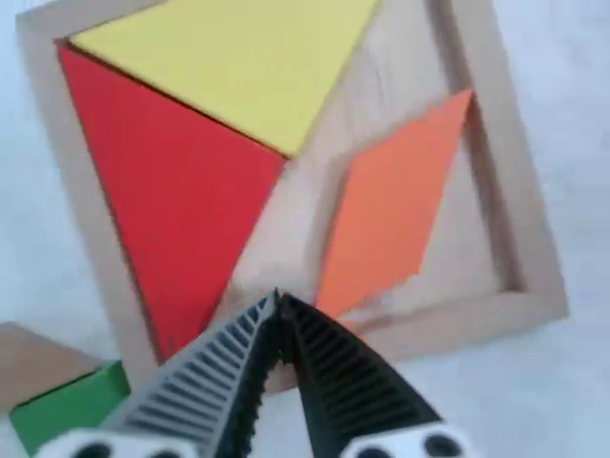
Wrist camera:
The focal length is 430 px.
the tray at pixel (x=510, y=172) distance from lens: 11.5cm
point (x=600, y=297) observed depth: 11.8cm
point (x=544, y=193) camera range: 11.7cm
straight-line distance the tray at pixel (x=510, y=172) to point (x=346, y=345): 6.3cm
